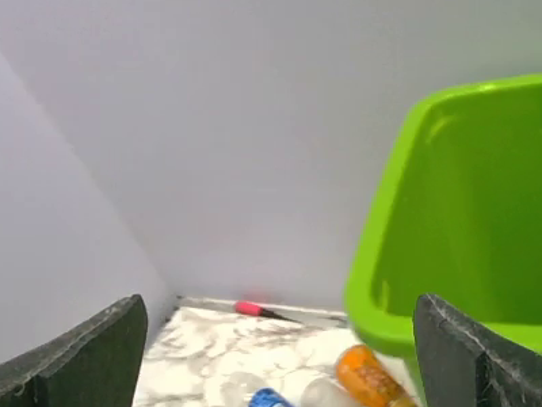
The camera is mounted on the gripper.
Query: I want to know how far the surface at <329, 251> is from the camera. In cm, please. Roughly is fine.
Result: 77 centimetres
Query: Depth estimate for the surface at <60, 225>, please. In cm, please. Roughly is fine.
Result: 86 centimetres
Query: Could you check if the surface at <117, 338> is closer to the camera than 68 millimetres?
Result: No
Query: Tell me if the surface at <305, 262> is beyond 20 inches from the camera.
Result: Yes
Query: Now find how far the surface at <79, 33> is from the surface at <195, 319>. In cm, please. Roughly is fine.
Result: 51 centimetres
